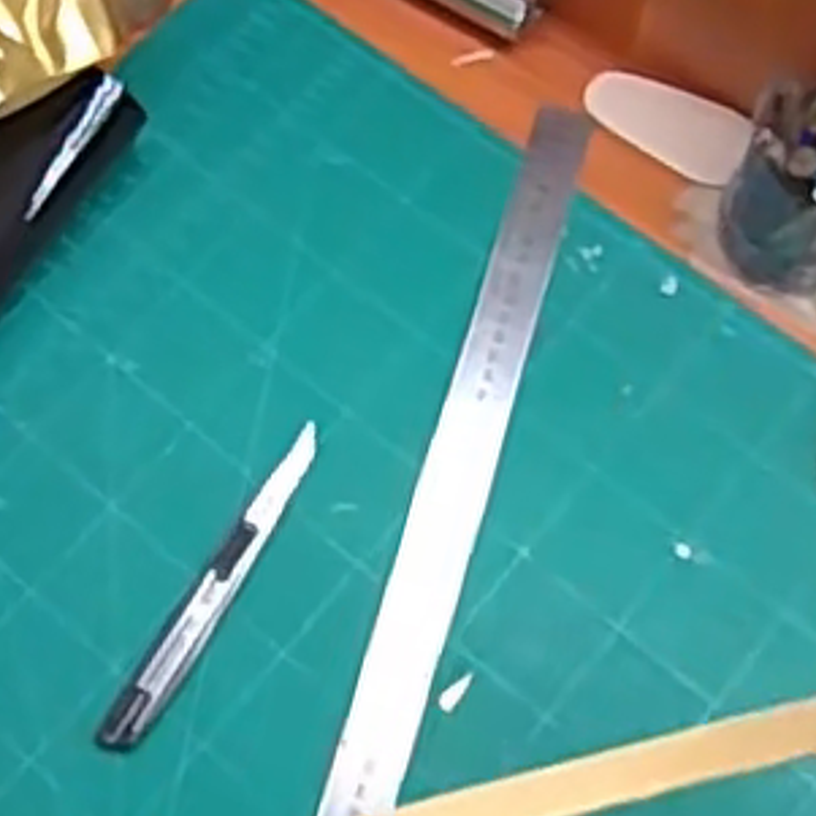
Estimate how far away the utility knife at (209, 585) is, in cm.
66.7
